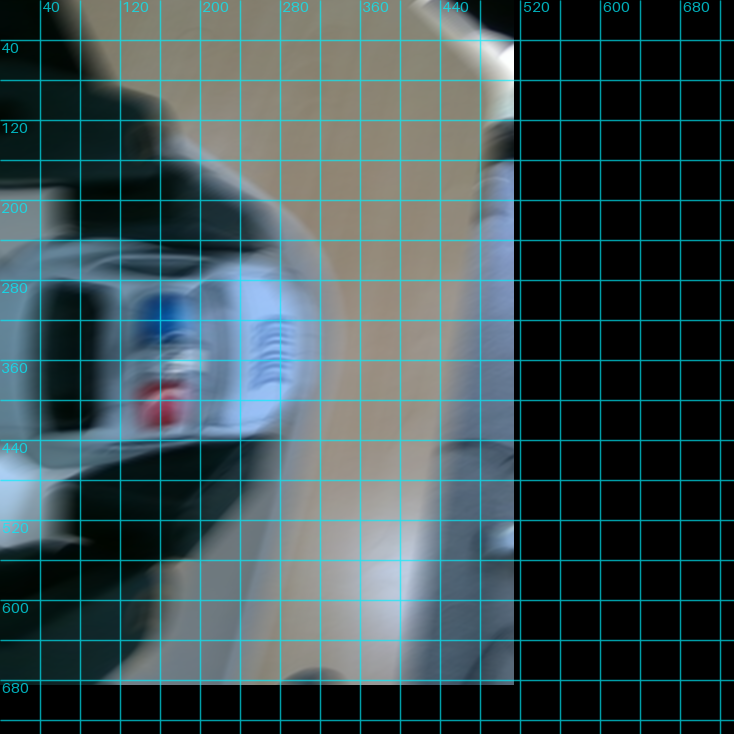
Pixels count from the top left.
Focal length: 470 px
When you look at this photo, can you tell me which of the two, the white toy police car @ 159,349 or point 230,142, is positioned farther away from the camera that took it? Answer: point 230,142
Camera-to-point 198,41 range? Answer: 276 mm
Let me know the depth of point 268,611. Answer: 289 mm
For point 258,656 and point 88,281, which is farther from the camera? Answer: point 258,656
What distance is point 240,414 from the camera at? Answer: 92 mm
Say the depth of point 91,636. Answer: 59 mm
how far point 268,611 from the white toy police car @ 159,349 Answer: 265 mm
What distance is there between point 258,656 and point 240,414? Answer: 255 mm
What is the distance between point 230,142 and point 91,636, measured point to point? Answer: 279 mm
